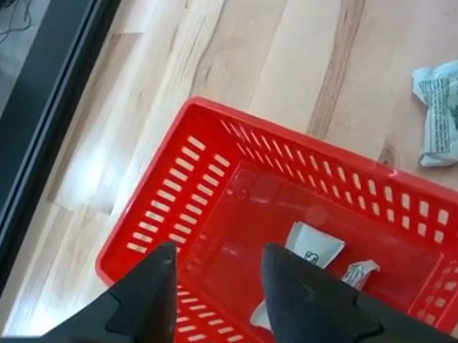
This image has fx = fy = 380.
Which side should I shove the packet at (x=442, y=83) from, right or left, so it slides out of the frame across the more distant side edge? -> right
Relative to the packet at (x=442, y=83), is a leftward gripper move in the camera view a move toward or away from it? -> away from
